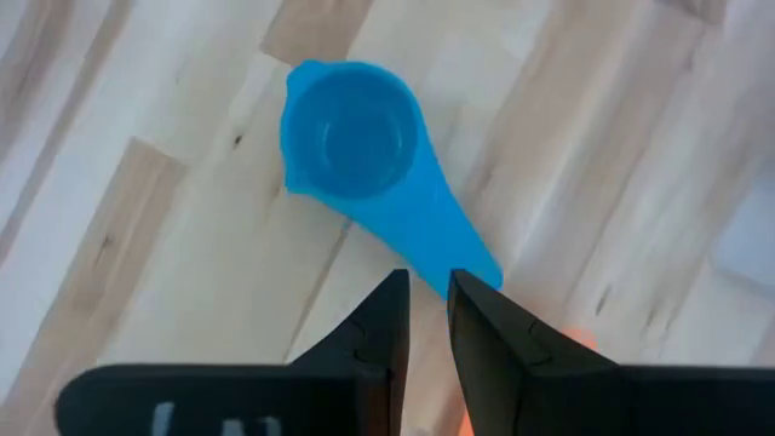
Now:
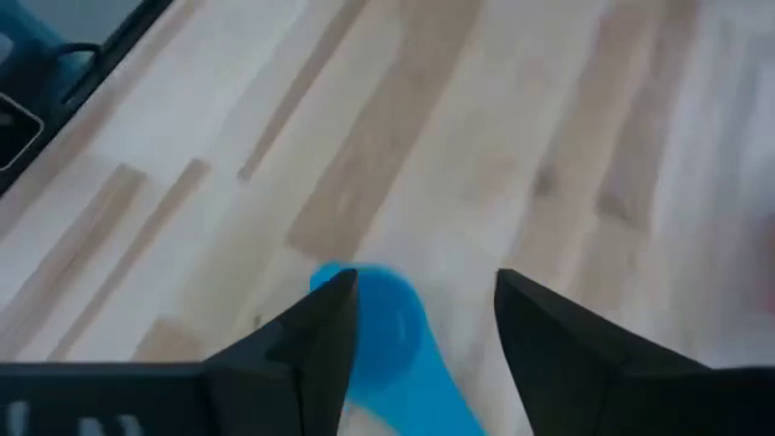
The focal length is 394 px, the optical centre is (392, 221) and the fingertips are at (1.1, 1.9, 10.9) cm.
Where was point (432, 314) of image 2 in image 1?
[432, 125]
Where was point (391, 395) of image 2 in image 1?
[385, 213]
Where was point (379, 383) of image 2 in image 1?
[371, 197]
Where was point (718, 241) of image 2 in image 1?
out of view
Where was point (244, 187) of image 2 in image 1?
out of view
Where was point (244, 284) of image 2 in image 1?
[219, 97]
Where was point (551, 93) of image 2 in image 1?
out of view
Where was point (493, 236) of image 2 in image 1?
[516, 34]
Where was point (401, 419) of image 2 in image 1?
[400, 240]
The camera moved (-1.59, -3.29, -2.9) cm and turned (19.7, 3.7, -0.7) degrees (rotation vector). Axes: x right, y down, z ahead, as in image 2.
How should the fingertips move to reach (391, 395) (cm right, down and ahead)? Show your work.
In image 1: (385, 213)
Lens distortion: small
Corrected for the turn = (385, 213) rotated by (-19.7, -3.7, 0.7) degrees = (357, 353)
Disparity in y = 353 - 395 = -42 px
Pixels from centre = 353 - 221 = 132 px
Depth = (focal length · move down - pixels from centre · move ahead) / disparity = (394 · (-3.29) - 132 · (-2.9)) / (-42) = (-1296.26 - (-382.8)) / (-42) = -913.46 / (-42) = 21.7 cm
Right of the camera = (x - centre x) · depth / focal length = (391 - 392) · 21.7 / 394 = -0.1 cm
Down from the camera = (y - centre y) · depth / focal length = (395 - 221) · 21.7 / 394 = 9.6 cm
From the fingertips = (right, down, depth) - fingertips = (-0.1, 9.6, 21.7) - (1.1, 1.9, 10.9) = (-1.2, 7.7, 10.8) cm
Is that point where the fingertips would close? no
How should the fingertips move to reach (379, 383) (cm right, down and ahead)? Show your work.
In image 1: (371, 197)
Lens distortion: small
Corrected for the turn = (371, 197) rotated by (-19.7, -3.7, 0.7) degrees = (343, 335)
Disparity in y = 335 - 383 = -48 px
Pixels from centre = 335 - 221 = 114 px
Depth = (focal length · move down - pixels from centre · move ahead) / disparity = (394 · (-3.29) - 114 · (-2.9)) / (-48) = (-1296.26 - (-330.6)) / (-48) = -965.66 / (-48) = 20.1 cm
Right of the camera = (x - centre x) · depth / focal length = (379 - 392) · 20.1 / 394 = -0.7 cm
Down from the camera = (y - centre y) · depth / focal length = (383 - 221) · 20.1 / 394 = 8.3 cm
From the fingertips = (right, down, depth) - fingertips = (-0.7, 8.3, 20.1) - (1.1, 1.9, 10.9) = (-1.8, 6.4, 9.2) cm
Is that point where the fingertips would close? no
